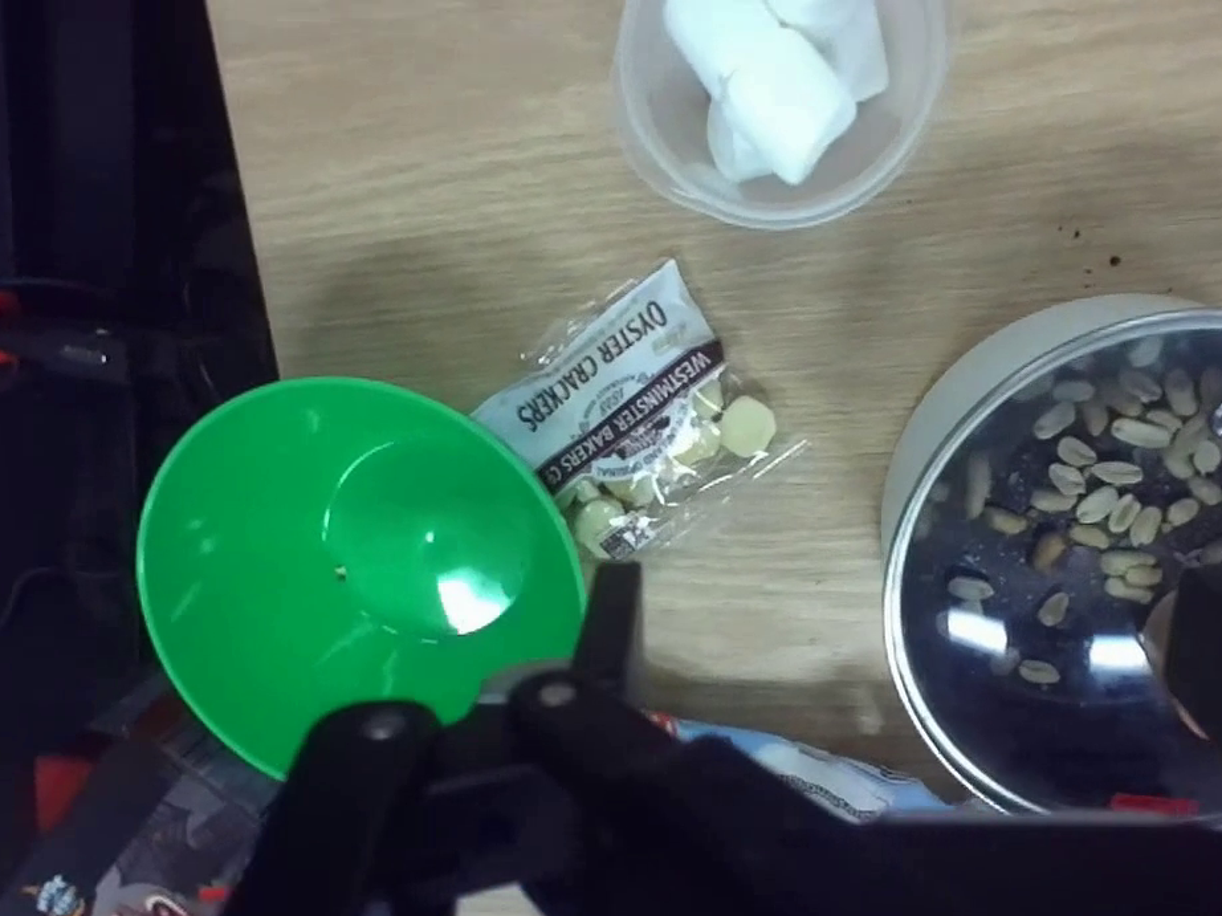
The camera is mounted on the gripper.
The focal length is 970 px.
What's the cracker packet seen at <635, 422>'s width? Tell me briefly.
About 8.3 centimetres.
How far does the cracker packet seen at <635, 422> lie from the point of view of this shot? Tell me briefly.
Approximately 35.1 centimetres.
how far between the cracker packet seen at <635, 422> and the green bowl seen at <358, 561>
Answer in a sentence.
It's about 13.5 centimetres.
